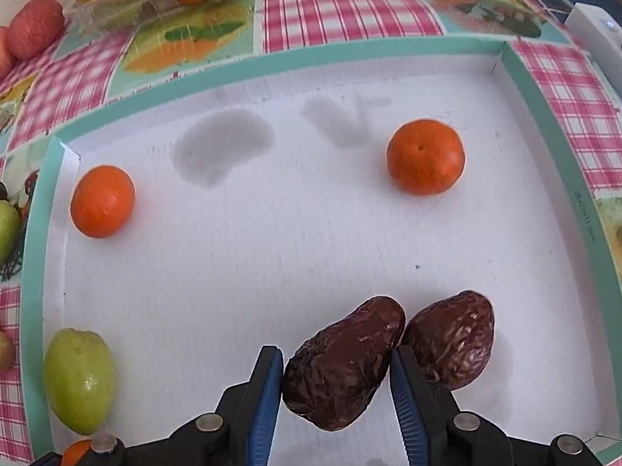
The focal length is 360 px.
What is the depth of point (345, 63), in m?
0.175
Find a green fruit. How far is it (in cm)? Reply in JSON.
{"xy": [79, 377], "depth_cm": 11.9}
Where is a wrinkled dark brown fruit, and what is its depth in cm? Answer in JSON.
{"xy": [332, 377], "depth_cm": 10.7}
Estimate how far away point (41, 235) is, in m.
0.154
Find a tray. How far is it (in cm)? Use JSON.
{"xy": [271, 219], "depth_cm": 16.7}
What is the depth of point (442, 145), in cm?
14.1
